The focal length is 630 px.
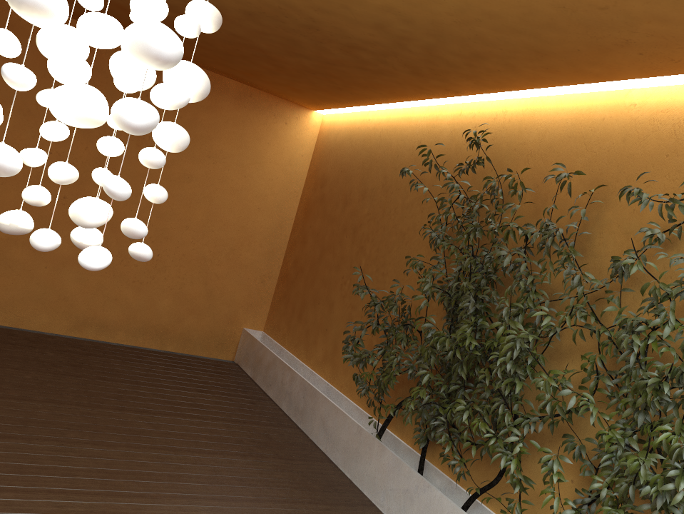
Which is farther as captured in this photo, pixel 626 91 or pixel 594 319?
pixel 626 91

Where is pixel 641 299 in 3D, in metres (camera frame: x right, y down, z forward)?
(1.54, 0.22, 3.25)

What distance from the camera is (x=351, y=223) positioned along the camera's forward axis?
241 inches

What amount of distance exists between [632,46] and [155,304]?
525 cm

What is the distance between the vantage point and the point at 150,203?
655 centimetres

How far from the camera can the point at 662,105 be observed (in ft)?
11.2

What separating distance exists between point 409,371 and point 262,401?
2.42m

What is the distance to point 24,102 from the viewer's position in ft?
19.4

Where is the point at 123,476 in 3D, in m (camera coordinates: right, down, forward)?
(-1.30, 1.30, 3.76)

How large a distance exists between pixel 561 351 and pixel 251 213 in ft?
14.0

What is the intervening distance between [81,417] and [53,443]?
1.72ft

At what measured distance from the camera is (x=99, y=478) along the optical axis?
3.66 metres

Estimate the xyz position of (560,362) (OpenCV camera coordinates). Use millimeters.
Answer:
(1248, 600, 3598)

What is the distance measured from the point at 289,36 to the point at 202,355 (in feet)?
12.8

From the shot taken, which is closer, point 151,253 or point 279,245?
point 151,253

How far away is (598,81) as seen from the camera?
143 inches

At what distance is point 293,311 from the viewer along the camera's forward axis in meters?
6.78

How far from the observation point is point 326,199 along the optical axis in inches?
264

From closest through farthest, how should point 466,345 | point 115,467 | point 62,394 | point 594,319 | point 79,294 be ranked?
point 594,319, point 466,345, point 115,467, point 62,394, point 79,294

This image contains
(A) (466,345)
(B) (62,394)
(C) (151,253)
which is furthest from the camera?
(B) (62,394)

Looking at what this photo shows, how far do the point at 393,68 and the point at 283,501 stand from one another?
3.06 m

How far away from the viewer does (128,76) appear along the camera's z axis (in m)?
1.88

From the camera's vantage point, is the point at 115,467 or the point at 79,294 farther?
the point at 79,294
